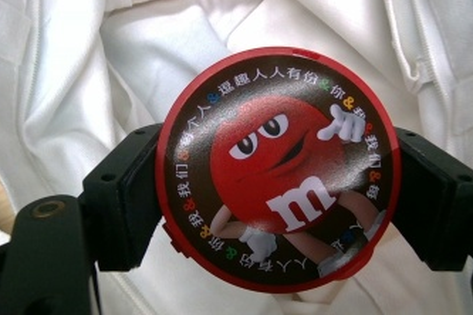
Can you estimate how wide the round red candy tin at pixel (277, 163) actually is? 6.5 cm
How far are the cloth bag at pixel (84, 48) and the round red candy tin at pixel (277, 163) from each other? 14.0 cm
